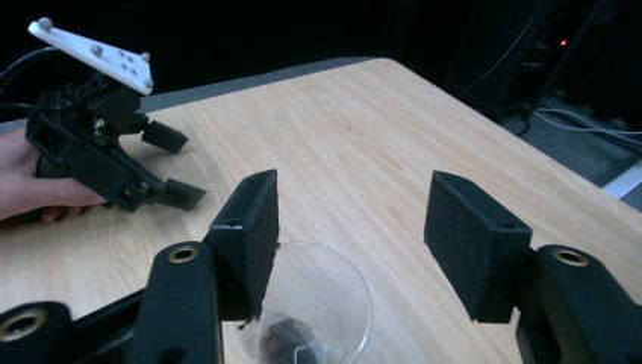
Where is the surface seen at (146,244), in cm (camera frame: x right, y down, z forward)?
(-14.7, 5.4, 27.7)

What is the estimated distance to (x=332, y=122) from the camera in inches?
17.02

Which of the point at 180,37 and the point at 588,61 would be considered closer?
the point at 180,37

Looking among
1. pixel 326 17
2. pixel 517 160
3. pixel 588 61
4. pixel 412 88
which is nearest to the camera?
pixel 517 160

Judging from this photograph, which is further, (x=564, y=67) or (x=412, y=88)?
(x=564, y=67)

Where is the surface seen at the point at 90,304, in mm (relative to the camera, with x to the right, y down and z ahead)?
(-168, 89, 239)

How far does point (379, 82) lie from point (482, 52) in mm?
976

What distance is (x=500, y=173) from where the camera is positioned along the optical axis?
0.39 m

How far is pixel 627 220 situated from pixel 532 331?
0.41 meters

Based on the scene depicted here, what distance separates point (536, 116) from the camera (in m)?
1.72

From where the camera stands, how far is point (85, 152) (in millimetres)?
231

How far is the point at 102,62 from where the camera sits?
0.21 metres

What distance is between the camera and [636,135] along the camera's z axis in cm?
160.4

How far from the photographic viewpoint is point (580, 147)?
61.48 inches

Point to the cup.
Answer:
(318,296)

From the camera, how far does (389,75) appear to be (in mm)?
547

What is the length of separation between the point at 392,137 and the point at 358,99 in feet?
0.31

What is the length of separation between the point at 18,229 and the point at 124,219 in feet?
0.27
